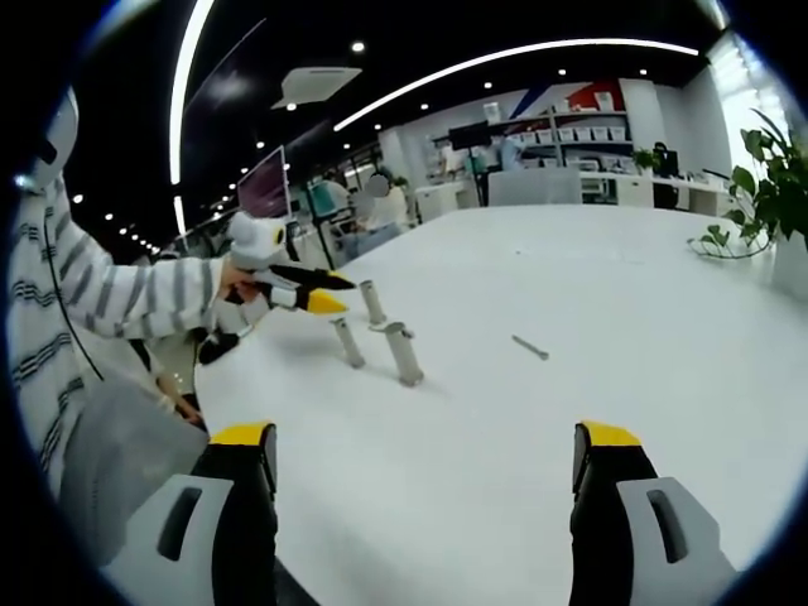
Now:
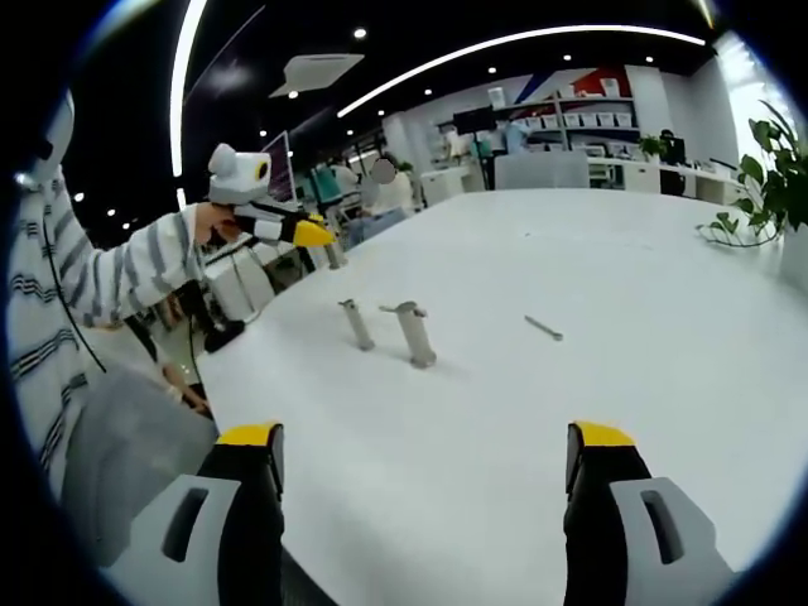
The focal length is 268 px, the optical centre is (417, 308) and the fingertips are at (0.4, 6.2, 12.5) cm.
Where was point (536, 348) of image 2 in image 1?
[523, 366]
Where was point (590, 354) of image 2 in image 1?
[576, 370]
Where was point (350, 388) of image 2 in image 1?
[340, 405]
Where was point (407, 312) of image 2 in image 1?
[395, 332]
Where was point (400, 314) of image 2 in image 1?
[389, 335]
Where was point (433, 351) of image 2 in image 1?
[421, 371]
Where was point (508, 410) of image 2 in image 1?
[494, 428]
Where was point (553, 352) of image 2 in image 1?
[540, 370]
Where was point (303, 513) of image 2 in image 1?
[298, 523]
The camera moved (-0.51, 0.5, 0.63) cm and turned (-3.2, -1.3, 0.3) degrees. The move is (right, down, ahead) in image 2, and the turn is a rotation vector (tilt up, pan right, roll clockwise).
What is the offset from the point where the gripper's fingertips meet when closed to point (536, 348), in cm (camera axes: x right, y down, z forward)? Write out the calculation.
Match in image 1: (523, 366)
Lens distortion: small
Without the rotation = (523, 366) rotated by (3.2, 1.3, -0.3) degrees = (529, 350)
Shift in x = 529 - 536 = -7 px, too small to triangulate
Depth by eye ≈ 23.6 cm
Right of the camera ≈ 11.4 cm
Down from the camera ≈ 3.8 cm
Offset = (right, down, depth) - fingertips = (11.4, 3.8, 23.6) - (0.4, 6.2, 12.5) = (11.0, -2.4, 11.1) cm
Is that point where the fingertips would close? no
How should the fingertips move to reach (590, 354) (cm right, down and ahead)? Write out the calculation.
Match in image 1: (576, 370)
Lens distortion: too large to triangulate
Depth by eye ≈ 20.6 cm
Right of the camera ≈ 15.8 cm
Down from the camera ≈ 4.1 cm
Offset = (right, down, depth) - fingertips = (15.8, 4.1, 20.6) - (0.4, 6.2, 12.5) = (15.4, -2.1, 8.1) cm
Is that point where the fingertips would close? no
